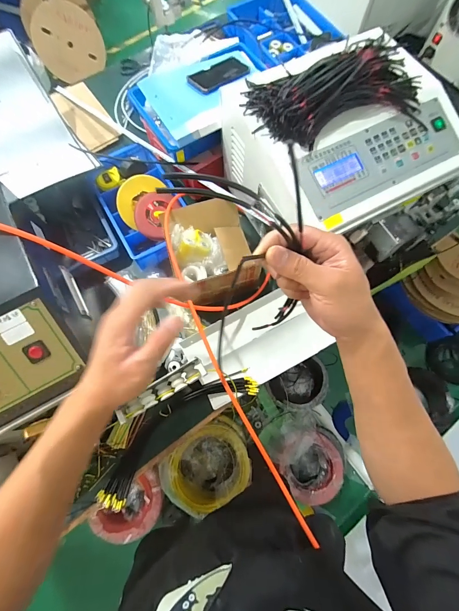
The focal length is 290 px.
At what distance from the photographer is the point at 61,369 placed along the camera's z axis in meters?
0.45

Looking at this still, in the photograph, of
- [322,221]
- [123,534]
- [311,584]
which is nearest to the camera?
[311,584]

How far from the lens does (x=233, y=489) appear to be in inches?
45.99

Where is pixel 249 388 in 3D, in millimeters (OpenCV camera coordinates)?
(48, 198, 700)

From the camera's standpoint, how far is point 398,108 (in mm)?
611

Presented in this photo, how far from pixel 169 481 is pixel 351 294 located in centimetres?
122.5

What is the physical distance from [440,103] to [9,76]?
113.5cm

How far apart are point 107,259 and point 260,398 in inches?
37.46

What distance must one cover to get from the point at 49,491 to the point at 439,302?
1.49m

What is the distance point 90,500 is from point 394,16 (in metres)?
1.77

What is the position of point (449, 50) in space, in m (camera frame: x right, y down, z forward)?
(0.748, -0.868, 1.001)

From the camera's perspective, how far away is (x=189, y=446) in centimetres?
119.9

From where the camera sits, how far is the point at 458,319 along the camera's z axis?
1.28m

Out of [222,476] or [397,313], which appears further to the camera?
[397,313]

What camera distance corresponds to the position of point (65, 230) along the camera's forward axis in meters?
0.86

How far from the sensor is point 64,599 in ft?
4.12

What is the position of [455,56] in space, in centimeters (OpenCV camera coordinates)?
(76.5, -84.5, 99.7)

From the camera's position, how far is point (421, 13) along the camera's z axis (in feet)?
3.30

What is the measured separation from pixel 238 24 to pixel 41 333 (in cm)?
131.2

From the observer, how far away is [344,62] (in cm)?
55.7

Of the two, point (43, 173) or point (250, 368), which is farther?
point (43, 173)

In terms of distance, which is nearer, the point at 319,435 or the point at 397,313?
the point at 319,435

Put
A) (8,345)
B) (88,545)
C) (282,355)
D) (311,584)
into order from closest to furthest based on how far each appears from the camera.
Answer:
(311,584), (8,345), (282,355), (88,545)
